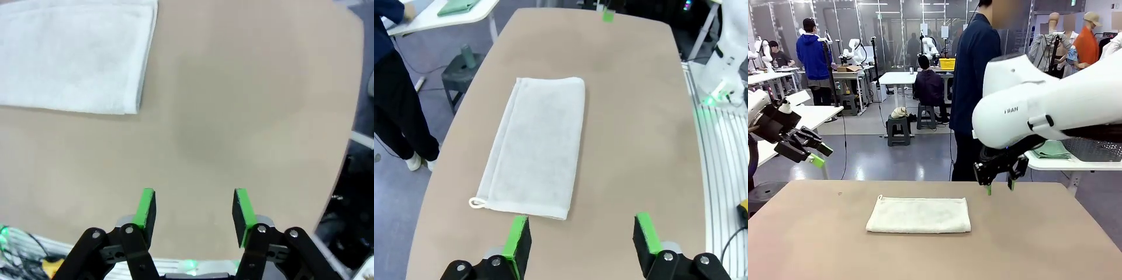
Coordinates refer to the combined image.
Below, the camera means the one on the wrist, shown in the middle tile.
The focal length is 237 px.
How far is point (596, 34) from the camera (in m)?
0.698
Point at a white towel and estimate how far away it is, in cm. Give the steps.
Location: (536, 152)
Edge pixels: (494, 138), (579, 150)
Apparent size = sqrt((579 - 494)^2 + (150 - 138)^2) = 86 px
True size: about 19.0 cm
Depth = focal length * true size / apparent size = 237 * 19.0 / 86 = 52.4 cm
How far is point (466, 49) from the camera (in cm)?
113.9
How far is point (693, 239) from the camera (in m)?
0.419
